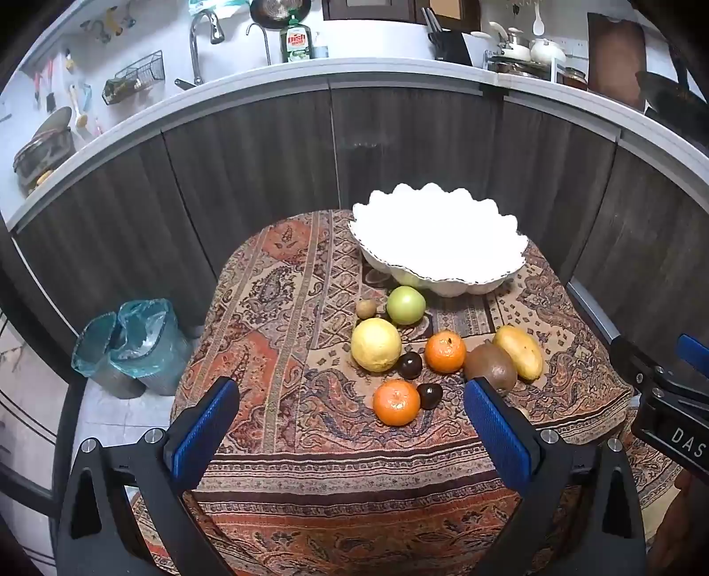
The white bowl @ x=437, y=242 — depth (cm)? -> approx. 45.5cm
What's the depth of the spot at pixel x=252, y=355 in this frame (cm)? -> approx. 31.8cm
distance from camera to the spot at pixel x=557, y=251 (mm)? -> approx. 478mm
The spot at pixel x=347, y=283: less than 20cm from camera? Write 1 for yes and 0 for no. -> 0
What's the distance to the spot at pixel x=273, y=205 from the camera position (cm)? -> approx. 63.9cm
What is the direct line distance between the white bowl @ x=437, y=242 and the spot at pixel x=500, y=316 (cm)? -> approx. 18.0cm
